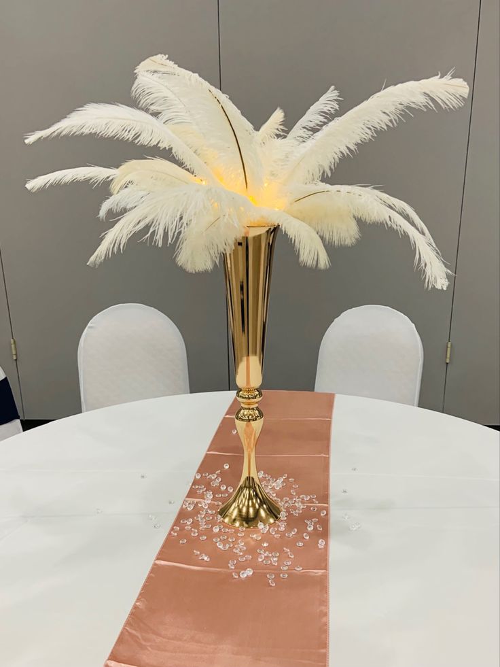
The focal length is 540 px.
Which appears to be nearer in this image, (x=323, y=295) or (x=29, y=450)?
(x=29, y=450)

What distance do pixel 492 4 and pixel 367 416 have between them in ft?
6.75

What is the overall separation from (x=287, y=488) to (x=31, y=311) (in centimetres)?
220

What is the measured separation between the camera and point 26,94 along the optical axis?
2.63m

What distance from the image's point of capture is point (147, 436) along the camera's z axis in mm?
1438

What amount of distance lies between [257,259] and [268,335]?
6.43ft

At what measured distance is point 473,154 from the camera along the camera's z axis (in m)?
2.61

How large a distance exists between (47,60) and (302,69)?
1.22 meters

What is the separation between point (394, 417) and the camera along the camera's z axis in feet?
4.97

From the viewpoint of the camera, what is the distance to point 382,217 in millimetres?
904

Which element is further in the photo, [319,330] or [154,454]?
[319,330]

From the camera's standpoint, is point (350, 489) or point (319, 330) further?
point (319, 330)

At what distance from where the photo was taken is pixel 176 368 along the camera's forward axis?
1971 mm

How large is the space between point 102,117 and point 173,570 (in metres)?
0.78

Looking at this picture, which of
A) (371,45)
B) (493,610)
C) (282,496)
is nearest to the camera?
(493,610)

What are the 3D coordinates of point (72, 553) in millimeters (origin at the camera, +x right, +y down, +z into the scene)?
(-325, 402, 990)

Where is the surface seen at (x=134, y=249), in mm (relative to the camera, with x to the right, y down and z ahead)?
(-600, -436, 2807)

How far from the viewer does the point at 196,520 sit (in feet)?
3.55

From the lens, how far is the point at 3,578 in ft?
3.05

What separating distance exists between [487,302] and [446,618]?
2.25 meters

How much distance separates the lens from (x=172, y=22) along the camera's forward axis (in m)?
2.50

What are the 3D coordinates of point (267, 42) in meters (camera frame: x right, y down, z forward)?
(0.08, -1.35, 2.52)

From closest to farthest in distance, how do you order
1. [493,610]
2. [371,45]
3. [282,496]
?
1. [493,610]
2. [282,496]
3. [371,45]
